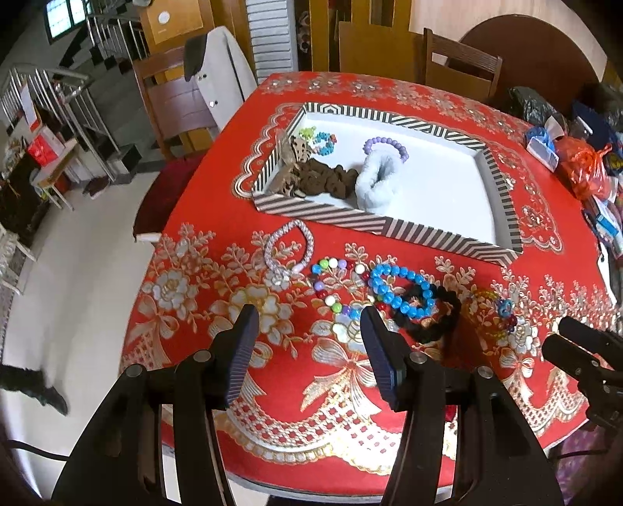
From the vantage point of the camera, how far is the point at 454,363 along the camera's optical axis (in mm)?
184

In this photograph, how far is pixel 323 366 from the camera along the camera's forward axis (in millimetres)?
196

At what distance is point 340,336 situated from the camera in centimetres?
20.9

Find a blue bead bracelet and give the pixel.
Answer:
(401, 286)

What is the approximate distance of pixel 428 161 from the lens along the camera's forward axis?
1.042 ft

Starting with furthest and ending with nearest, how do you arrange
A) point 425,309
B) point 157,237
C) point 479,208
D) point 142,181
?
point 142,181, point 157,237, point 479,208, point 425,309

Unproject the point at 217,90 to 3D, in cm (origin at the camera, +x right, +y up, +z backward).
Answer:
(-33.6, 60.4, -68.4)

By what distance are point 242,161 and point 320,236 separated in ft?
0.587

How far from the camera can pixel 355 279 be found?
23.5 cm

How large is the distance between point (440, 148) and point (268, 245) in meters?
0.331

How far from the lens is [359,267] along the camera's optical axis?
0.764 ft

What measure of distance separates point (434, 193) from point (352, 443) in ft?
1.011

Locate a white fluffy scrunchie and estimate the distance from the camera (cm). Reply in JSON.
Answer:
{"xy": [376, 181], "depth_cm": 25.3}

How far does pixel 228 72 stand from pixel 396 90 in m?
0.580

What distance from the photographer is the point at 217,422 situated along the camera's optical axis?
6.65 inches

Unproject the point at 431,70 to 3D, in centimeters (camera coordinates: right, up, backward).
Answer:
(49.3, 73.7, -65.4)

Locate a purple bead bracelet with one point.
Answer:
(386, 145)

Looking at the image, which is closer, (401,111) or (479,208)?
(479,208)

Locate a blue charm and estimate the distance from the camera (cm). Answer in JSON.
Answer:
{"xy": [502, 308], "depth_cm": 20.3}

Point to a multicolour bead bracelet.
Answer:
[335, 282]

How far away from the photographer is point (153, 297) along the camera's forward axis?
0.231 m

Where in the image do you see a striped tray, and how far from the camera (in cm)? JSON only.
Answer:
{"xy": [393, 228], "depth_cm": 23.6}

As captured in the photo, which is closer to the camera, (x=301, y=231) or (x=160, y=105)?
(x=301, y=231)
